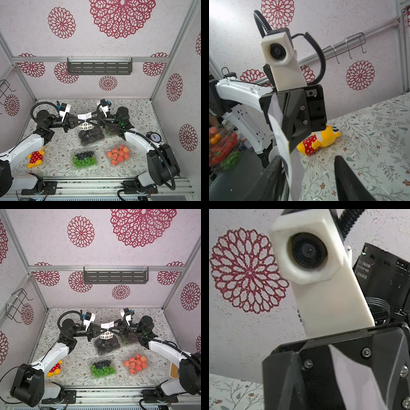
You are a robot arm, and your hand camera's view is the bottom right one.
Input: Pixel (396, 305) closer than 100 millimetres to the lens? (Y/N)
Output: N
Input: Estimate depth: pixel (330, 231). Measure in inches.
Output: 5.6 inches
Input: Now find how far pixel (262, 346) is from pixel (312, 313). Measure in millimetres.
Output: 668 millimetres
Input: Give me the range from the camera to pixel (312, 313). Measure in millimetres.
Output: 173 millimetres
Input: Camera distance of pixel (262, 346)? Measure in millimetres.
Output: 821 millimetres
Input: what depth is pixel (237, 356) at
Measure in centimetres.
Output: 84.9 centimetres
